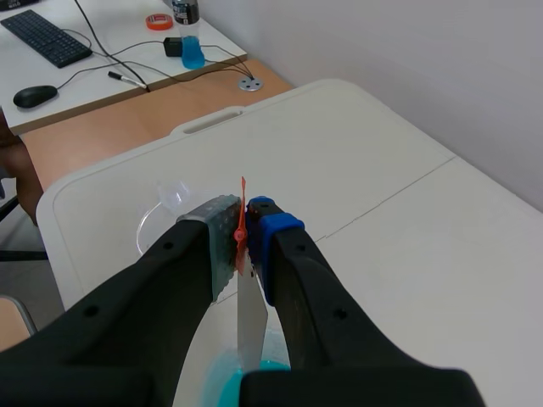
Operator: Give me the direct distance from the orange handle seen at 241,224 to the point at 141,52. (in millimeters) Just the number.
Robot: 1105
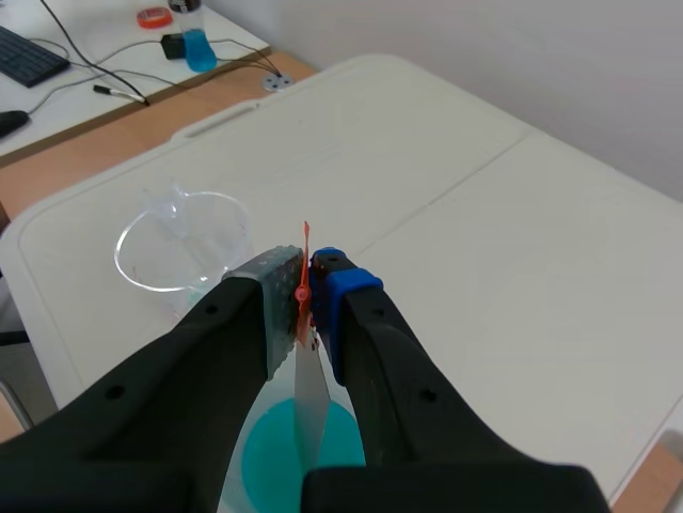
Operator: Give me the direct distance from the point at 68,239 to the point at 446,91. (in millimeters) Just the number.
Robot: 476
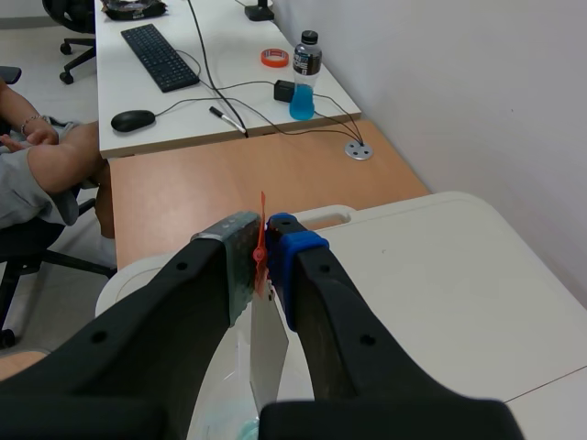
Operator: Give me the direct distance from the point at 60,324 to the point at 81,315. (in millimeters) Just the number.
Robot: 69
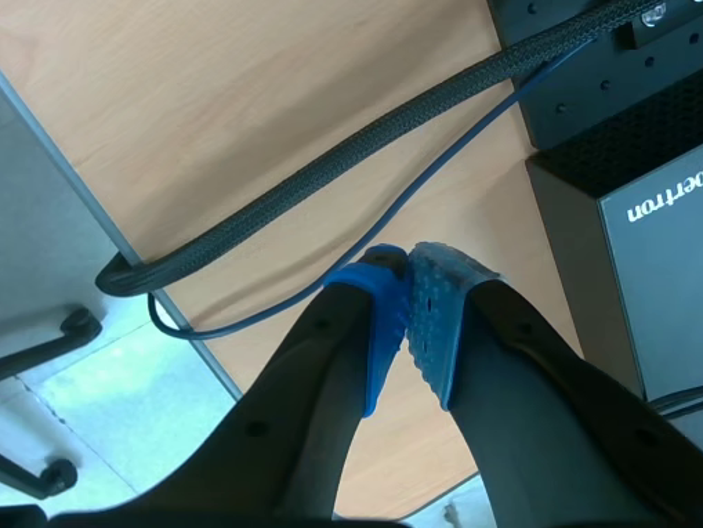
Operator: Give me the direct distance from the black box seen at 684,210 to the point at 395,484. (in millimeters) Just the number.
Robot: 298
